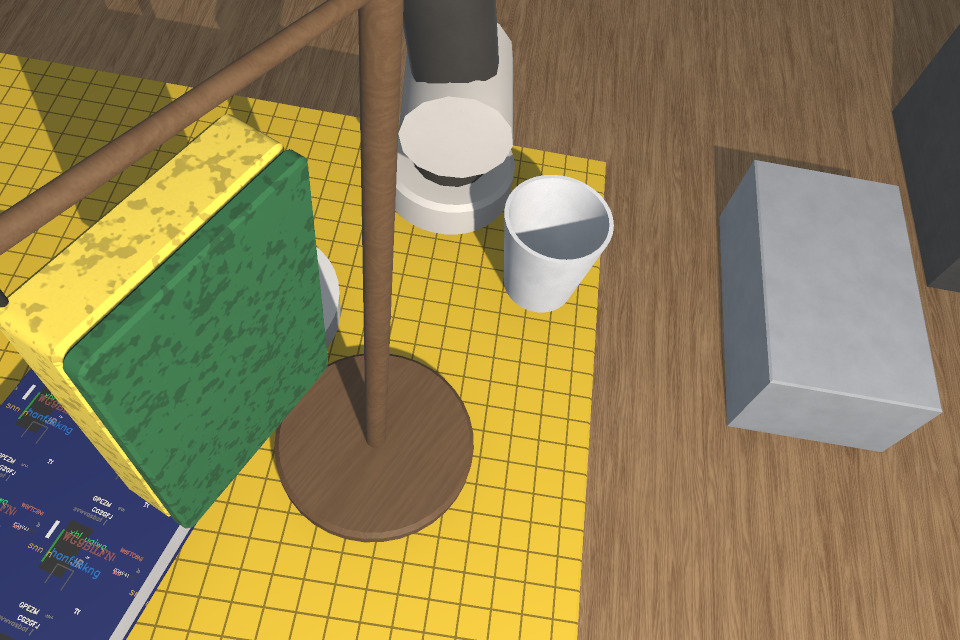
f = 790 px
camera to the cup near (552, 232) distance pls 0.585 m
how far past the sponge near (184, 317) is the spot at pixel (5, 551), depth-wise 0.256 m
Report the depth value at the spot at pixel (459, 591). 0.476 m
From where this photo was taken, how far away is the spot at pixel (773, 452)? 1.570 m
camera distance: the spot at pixel (291, 466) less than the spot at pixel (647, 107)? Reply YES or NO. YES
